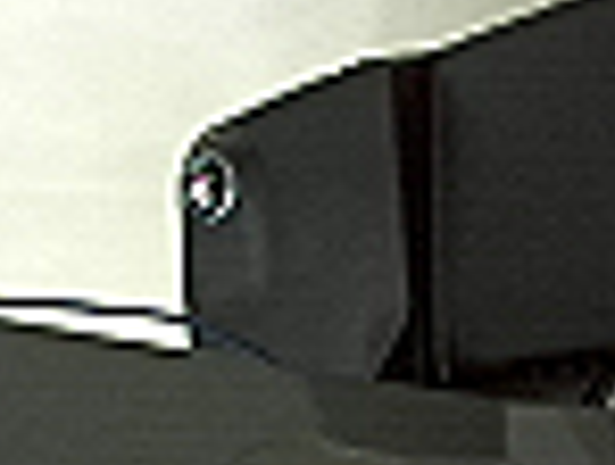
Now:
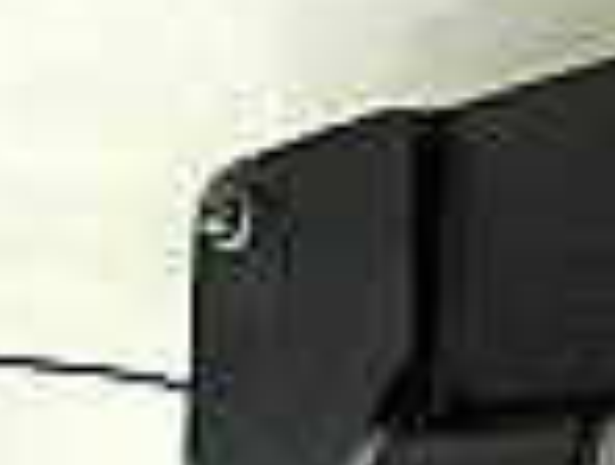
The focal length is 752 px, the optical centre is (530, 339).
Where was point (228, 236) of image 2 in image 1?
[213, 205]
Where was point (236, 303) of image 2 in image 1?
[228, 277]
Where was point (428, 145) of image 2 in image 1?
[411, 97]
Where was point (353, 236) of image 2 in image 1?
[340, 198]
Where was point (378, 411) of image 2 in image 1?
[379, 380]
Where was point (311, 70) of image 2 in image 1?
[289, 16]
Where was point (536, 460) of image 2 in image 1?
hidden
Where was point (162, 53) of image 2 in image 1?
[134, 8]
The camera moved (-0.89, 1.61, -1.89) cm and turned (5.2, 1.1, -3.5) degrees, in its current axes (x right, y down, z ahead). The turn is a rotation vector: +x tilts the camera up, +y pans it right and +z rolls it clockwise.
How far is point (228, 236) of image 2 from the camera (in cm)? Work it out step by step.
In image 1: (213, 205)
Lens distortion: small
Corrected for the turn = (213, 205) rotated by (-5.2, -1.1, 3.5) degrees = (207, 254)
Shift in x = 207 - 228 = -21 px
Pixels from centre = 207 - 530 = -323 px
Depth = (focal length * move right - pixels from centre * move ahead) / shift = (752 * (-0.89) - (-323) * (-1.89)) / (-21) = (-669.28 - 610.47) / (-21) = -1279.75 / (-21) = 60.9 cm
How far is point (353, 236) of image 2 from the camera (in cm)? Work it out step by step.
In image 1: (340, 198)
Lens distortion: small
Corrected for the turn = (340, 198) rotated by (-5.2, -1.1, 3.5) degrees = (334, 255)
Shift in x = 334 - 353 = -19 px
Pixels from centre = 334 - 530 = -196 px
Depth = (focal length * move right - pixels from centre * move ahead) / shift = (752 * (-0.89) - (-196) * (-1.89)) / (-19) = (-669.28 - 370.44) / (-19) = -1039.72 / (-19) = 54.7 cm
